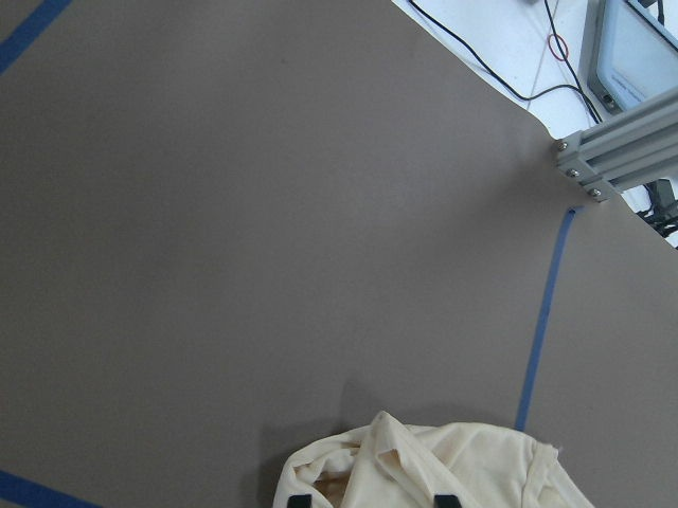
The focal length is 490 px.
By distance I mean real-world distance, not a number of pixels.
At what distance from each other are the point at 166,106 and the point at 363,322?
7.33 inches

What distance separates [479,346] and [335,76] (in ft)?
0.768

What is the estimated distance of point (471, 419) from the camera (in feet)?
1.212

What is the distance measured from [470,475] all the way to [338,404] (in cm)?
10.0

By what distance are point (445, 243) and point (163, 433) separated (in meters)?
0.242

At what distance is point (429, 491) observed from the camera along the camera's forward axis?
0.267 m

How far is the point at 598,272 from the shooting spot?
1.589ft

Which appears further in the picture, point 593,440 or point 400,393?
point 593,440

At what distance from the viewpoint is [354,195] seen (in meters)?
0.354

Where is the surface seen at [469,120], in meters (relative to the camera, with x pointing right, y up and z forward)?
(0.114, 0.120, 0.431)

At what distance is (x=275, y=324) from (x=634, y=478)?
15.03 inches

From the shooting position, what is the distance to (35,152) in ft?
0.842

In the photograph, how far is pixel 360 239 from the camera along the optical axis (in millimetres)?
349

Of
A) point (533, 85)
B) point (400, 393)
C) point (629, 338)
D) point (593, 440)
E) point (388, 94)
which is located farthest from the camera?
point (533, 85)

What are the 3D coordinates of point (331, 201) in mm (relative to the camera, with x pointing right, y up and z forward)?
(-6, 39, 343)

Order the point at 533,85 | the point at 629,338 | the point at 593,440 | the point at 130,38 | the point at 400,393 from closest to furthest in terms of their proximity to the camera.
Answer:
the point at 130,38
the point at 400,393
the point at 593,440
the point at 629,338
the point at 533,85

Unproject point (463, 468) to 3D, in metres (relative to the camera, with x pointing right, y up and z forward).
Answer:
(0.081, -0.138, 0.321)

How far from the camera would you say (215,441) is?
27.4 cm

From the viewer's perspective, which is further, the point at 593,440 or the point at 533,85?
the point at 533,85

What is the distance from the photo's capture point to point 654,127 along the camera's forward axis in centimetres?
39.6

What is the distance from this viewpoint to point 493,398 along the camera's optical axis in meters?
0.384

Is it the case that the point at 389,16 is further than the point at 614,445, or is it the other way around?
the point at 614,445

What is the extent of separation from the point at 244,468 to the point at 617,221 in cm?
44.9
